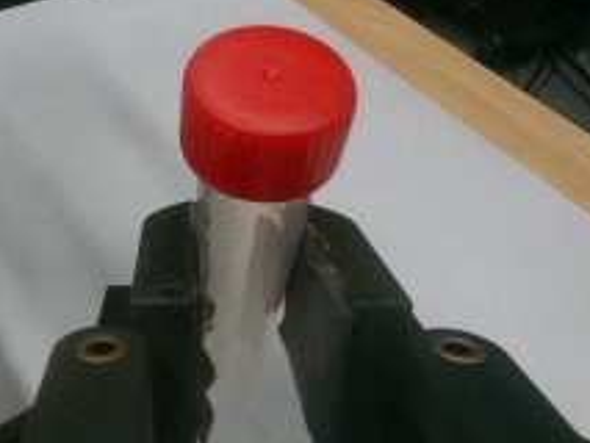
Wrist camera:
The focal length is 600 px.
Q: How far away does the surface at (516, 65) sit from the point where this was shot, in meters? Number only.
A: 1.658
Q: Which object, the surface at (558, 200) or the surface at (483, 281), has more distance to the camera?
A: surface at (558, 200)
Q: The surface at (95, 369) and the surface at (6, 173): which one is nearer to the camera?
A: surface at (95, 369)
Q: how far between the surface at (95, 369) and the surface at (558, 200)
Give it in meters. Number only.
A: 0.359
Q: What's the 3D distance the surface at (483, 281) to the surface at (6, 173), in meters? Number only.
A: 0.259
Q: Tell me if the surface at (139, 347) is farther away than the surface at (247, 317).
A: No
